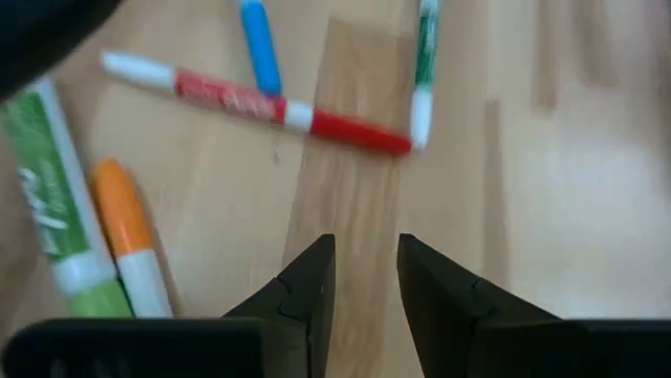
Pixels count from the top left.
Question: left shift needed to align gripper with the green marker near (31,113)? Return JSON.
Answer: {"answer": true}

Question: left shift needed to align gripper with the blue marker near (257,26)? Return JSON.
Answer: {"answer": true}

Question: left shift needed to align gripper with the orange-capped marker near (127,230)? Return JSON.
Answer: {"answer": true}

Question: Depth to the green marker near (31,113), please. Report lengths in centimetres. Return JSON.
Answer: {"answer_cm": 11.9}

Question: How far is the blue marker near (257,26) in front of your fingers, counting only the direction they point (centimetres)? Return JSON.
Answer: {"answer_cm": 7.6}

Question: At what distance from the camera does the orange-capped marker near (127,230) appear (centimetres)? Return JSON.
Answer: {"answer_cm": 12.1}

